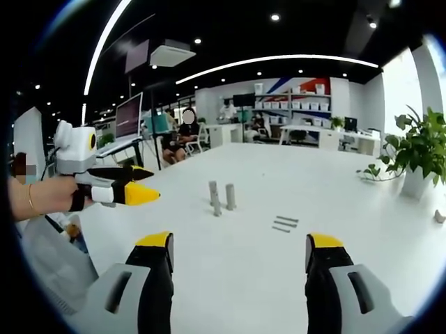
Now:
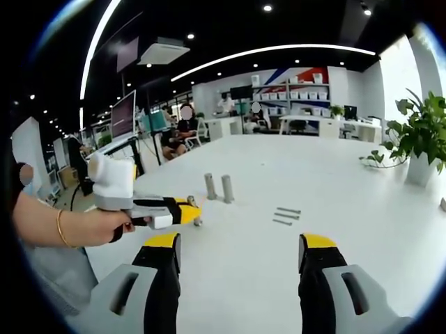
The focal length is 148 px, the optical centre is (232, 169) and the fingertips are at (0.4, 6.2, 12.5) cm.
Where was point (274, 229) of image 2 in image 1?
[273, 236]
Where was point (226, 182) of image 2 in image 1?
[229, 191]
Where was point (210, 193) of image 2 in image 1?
[213, 200]
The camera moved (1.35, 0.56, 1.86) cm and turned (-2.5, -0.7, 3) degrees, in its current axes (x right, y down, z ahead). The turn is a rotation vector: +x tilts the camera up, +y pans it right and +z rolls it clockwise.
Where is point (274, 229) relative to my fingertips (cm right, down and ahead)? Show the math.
In image 1: (273, 236)
Lens distortion: small
With the camera's turn undone = (273, 236) rotated by (2.5, 0.7, -3) degrees = (277, 226)
Parallax in x = 277 - 274 = 3 px, too small to triangulate
Depth ≈ 24.5 cm
Right of the camera ≈ 7.6 cm
Down from the camera ≈ 10.9 cm
From the fingertips = (right, down, depth) - fingertips = (7.6, 10.9, 24.5) - (0.4, 6.2, 12.5) = (7.2, 4.7, 12.0) cm
Would the fingertips close on that exact spot? no
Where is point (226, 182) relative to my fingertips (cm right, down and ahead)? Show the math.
In image 1: (229, 191)
Lens distortion: small
With the camera's turn undone = (229, 191) rotated by (2.5, 0.7, -3) degrees = (232, 185)
Parallax in x = 232 - 226 = 6 px, too small to triangulate
Depth ≈ 32.2 cm
Right of the camera = (x - centre x) * depth / focal length = (226 - 232) * 32.2 / 148 = -1.3 cm
Down from the camera = (y - centre y) * depth / focal length = (182 - 169) * 32.2 / 148 = 2.8 cm
From the fingertips = (right, down, depth) - fingertips = (-1.3, 2.8, 32.2) - (0.4, 6.2, 12.5) = (-1.7, -3.4, 19.7) cm
Would the fingertips close on that exact spot? no
